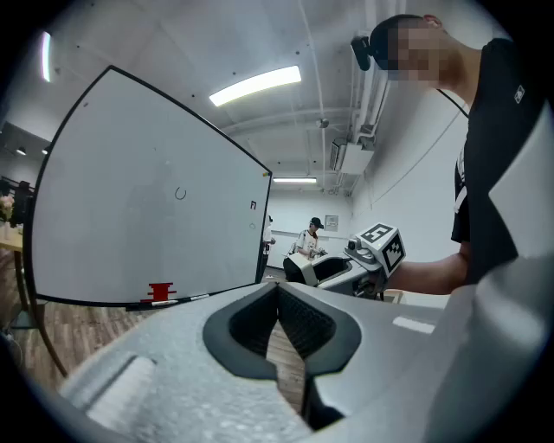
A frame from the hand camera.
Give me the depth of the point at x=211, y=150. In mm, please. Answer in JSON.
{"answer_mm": 661}
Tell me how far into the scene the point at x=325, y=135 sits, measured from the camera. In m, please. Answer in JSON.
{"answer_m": 2.547}
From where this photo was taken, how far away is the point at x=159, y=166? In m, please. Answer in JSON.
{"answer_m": 0.442}
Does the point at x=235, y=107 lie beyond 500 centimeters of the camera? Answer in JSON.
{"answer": false}
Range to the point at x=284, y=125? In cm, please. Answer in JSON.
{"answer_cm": 255.3}
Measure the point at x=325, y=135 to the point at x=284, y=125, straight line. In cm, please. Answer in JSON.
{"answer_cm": 95.9}
